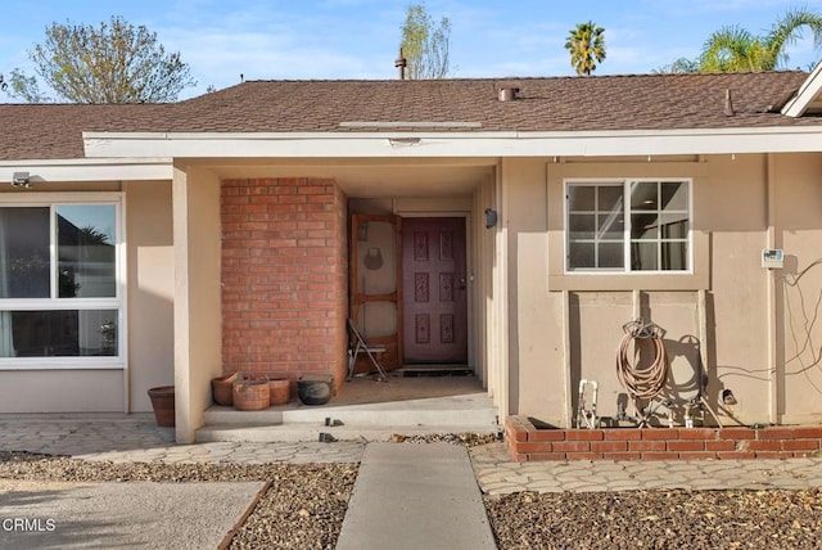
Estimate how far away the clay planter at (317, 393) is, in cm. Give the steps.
Opposite edges: (297, 391), (333, 391)
Real span ~ 36.3 cm
Span in the image = 333 - 297 = 36 px
Focal length ~ 680 px
Depth = focal length * real span / span in the image = 680 * 36.3 / 36 = 685.7 cm
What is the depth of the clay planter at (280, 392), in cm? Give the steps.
Opposite edges: (280, 378), (280, 405)
Real span ~ 27.6 cm
Span in the image = 405 - 378 = 27 px
Depth = focal length * real span / span in the image = 680 * 27.6 / 27 = 695.1 cm
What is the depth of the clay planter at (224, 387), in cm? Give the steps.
Opposite edges: (226, 374), (226, 406)
Real span ~ 32.4 cm
Span in the image = 406 - 374 = 32 px
Depth = focal length * real span / span in the image = 680 * 32.4 / 32 = 688.5 cm
